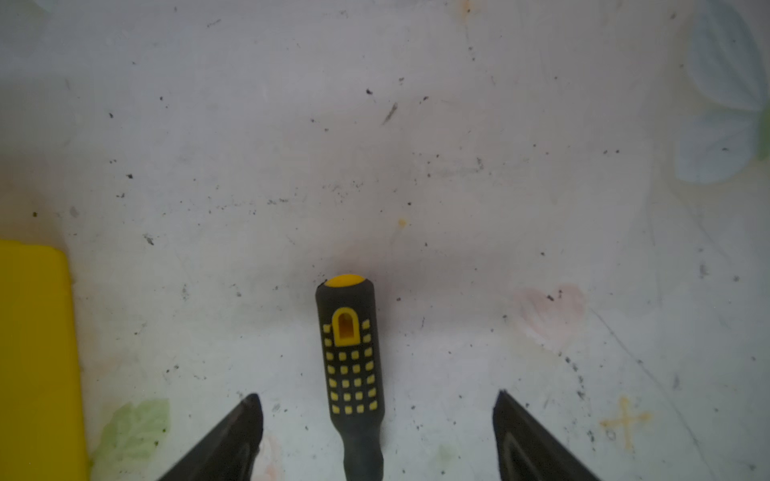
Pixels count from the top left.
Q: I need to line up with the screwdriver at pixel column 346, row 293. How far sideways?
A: 1.5 cm to the left
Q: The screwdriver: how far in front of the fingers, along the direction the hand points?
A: 3.1 cm
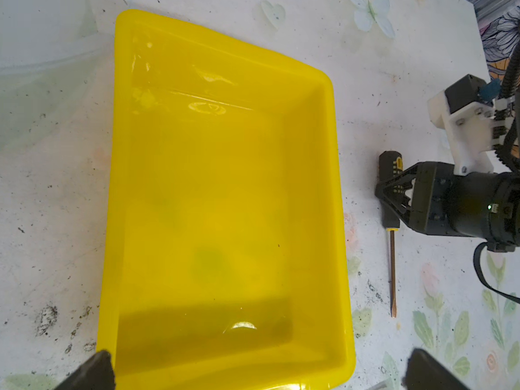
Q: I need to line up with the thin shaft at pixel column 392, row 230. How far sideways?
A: 16.1 cm to the right
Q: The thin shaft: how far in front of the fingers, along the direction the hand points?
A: 26.0 cm
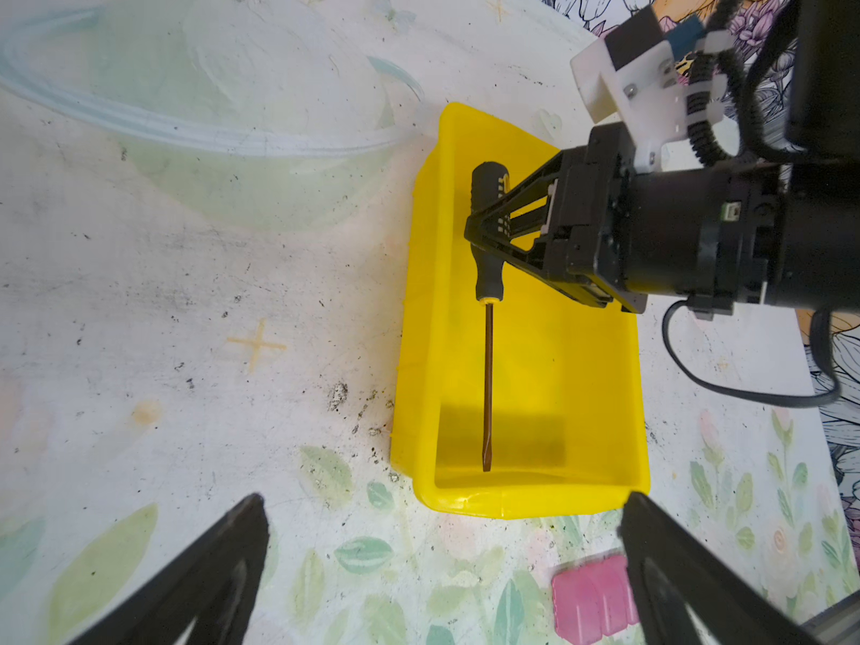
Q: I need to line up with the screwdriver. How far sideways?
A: 2.6 cm to the right
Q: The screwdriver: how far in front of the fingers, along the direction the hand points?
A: 19.9 cm
